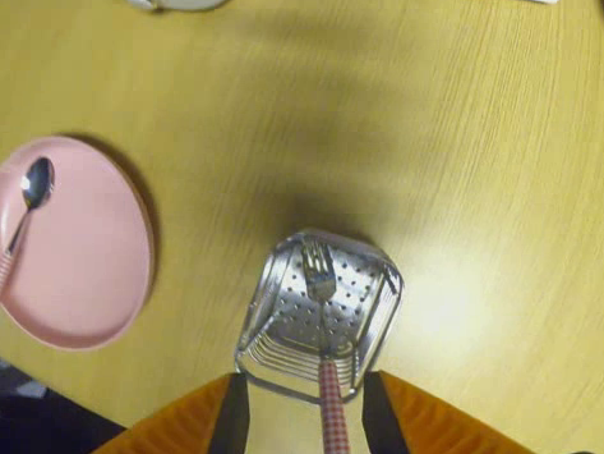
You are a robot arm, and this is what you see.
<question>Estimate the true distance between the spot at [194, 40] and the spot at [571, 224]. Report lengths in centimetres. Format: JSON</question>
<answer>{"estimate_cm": 35.4}</answer>
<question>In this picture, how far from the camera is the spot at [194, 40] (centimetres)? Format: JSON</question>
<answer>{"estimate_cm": 31.8}</answer>
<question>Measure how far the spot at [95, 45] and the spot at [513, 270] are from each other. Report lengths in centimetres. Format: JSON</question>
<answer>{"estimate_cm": 43.4}</answer>
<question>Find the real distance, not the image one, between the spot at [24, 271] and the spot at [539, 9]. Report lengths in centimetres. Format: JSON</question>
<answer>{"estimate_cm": 55.2}</answer>
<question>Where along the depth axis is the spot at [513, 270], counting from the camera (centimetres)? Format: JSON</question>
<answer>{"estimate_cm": 28.6}</answer>
